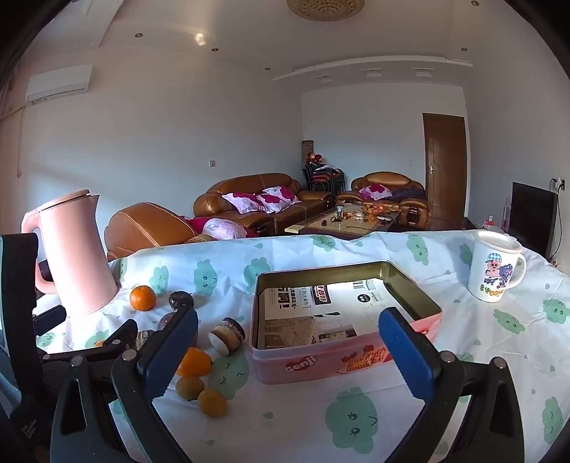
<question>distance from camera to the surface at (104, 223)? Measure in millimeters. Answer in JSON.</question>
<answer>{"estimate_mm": 1650}</answer>
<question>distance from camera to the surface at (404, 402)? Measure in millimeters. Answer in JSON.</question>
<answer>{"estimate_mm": 137}</answer>
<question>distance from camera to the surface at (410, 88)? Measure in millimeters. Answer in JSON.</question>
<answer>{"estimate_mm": 2984}</answer>
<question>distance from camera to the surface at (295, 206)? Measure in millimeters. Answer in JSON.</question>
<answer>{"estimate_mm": 3051}</answer>
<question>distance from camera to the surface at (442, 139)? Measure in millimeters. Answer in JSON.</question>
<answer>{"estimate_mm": 3057}</answer>
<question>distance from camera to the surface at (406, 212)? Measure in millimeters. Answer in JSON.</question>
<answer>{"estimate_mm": 2948}</answer>
